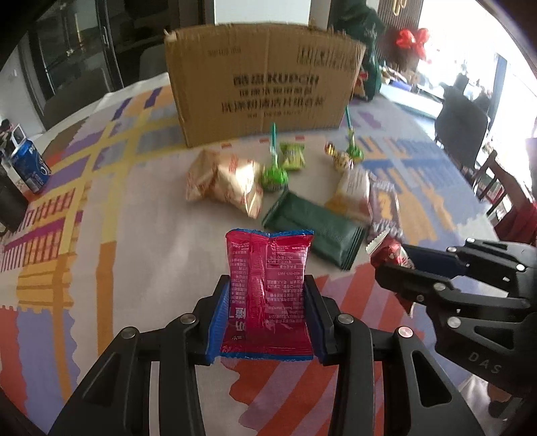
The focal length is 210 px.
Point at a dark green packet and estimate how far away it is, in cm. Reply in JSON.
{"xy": [338, 238], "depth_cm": 17.4}
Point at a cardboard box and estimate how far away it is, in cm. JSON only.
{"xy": [237, 79], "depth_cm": 17.6}
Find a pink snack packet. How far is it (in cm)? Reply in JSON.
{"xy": [267, 320], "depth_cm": 10.5}
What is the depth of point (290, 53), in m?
0.16
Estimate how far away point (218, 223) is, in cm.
18.8
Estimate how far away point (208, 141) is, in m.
0.24
